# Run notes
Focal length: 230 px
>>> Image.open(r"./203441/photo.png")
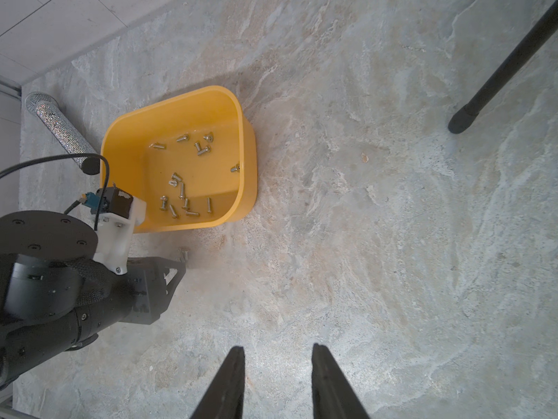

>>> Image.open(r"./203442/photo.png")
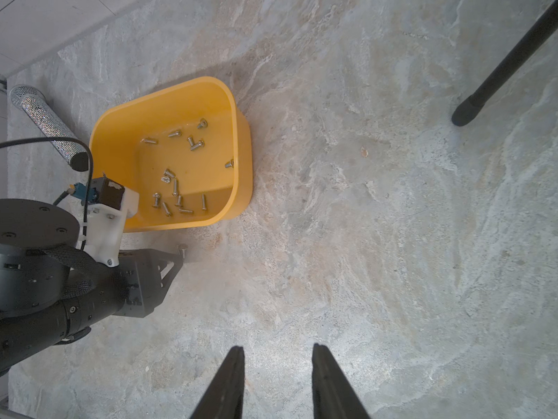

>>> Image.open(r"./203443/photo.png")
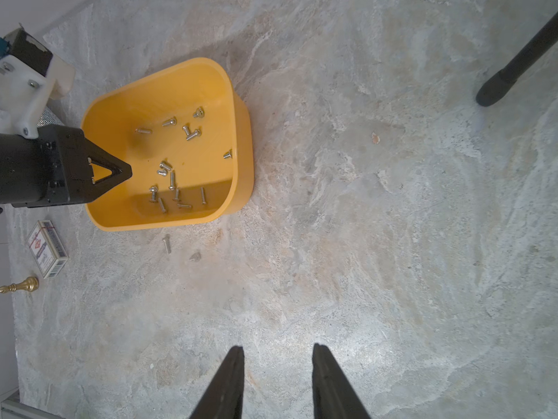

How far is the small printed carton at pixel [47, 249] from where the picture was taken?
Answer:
Judging by eye, the small printed carton at pixel [47, 249] is 44.8 cm from the camera.
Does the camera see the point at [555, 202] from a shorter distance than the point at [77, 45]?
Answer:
Yes
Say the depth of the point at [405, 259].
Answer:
The point at [405, 259] has a depth from the camera of 24.3 cm.
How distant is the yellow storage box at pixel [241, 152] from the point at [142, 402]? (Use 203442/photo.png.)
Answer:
Between the point at [142, 402] and the yellow storage box at pixel [241, 152], the distance is 41.4 cm.
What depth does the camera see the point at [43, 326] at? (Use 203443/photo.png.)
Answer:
Looking through the camera, the point at [43, 326] is about 48.3 cm away.
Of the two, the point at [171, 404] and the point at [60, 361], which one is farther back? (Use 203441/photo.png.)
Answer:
Of the point at [171, 404] and the point at [60, 361], the one sitting further away is the point at [60, 361].
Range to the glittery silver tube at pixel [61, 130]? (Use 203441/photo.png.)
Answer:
The glittery silver tube at pixel [61, 130] is at a depth of 45.9 cm.
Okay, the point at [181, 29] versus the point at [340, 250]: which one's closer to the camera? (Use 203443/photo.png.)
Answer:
In the comparison between the point at [181, 29] and the point at [340, 250], the closer to the camera is the point at [340, 250].
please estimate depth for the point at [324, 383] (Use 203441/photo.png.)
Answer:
From the lens, the point at [324, 383] is about 7.1 cm away.
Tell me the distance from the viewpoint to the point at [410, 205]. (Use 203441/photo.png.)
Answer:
From where the picture was taken, the point at [410, 205] is about 27.0 cm away.
